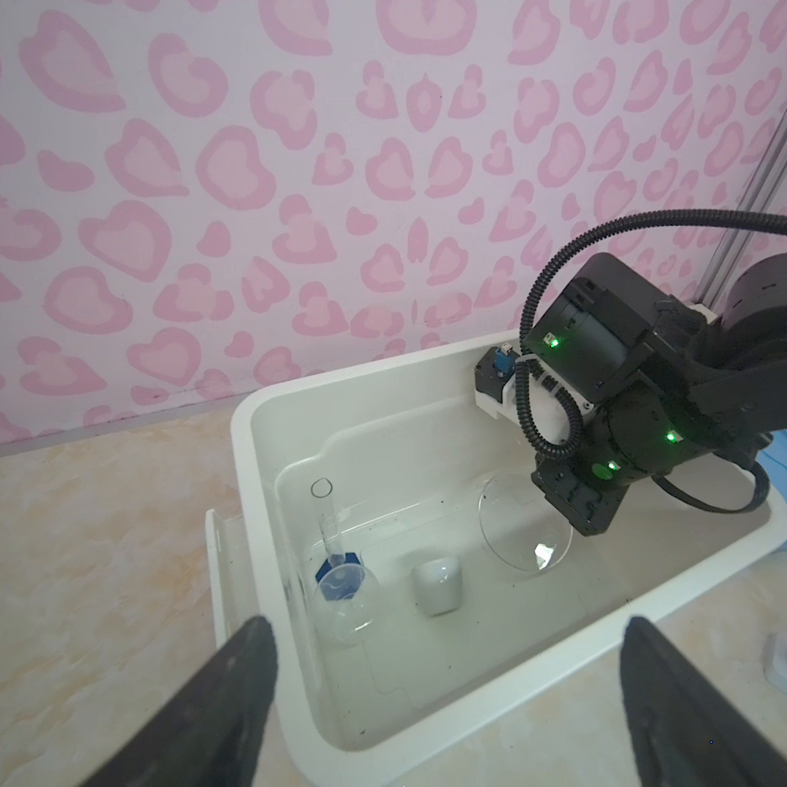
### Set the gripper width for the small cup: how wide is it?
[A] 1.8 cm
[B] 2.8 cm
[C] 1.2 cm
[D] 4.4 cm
[D]

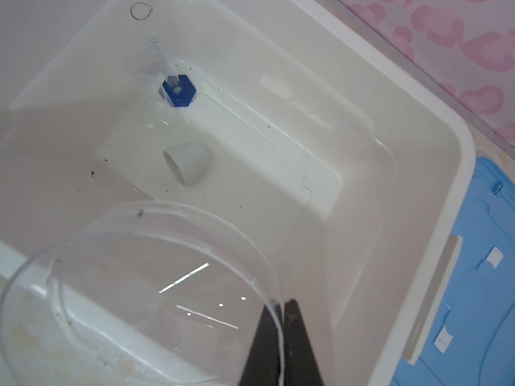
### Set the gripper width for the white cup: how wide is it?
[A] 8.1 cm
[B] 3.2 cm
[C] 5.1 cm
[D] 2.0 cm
[C]

